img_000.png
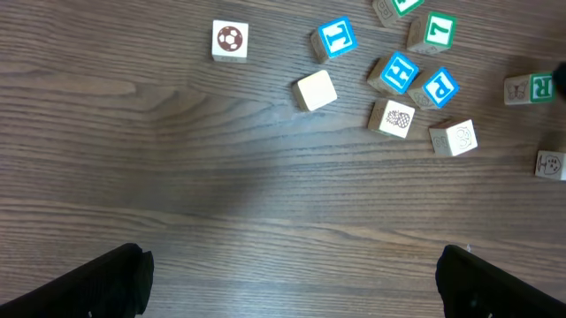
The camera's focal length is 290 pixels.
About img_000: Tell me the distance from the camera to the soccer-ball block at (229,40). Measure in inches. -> 9.8
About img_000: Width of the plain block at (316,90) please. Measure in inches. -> 1.5
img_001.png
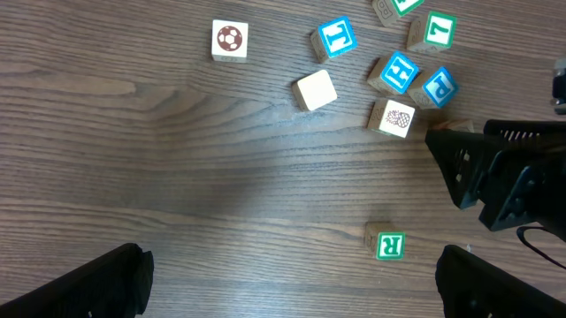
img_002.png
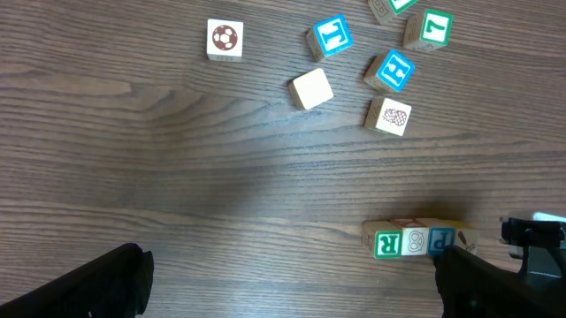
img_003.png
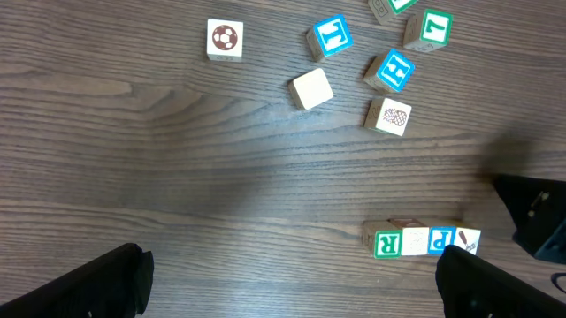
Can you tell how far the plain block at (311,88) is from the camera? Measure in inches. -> 10.4
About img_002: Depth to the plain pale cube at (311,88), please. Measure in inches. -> 10.4
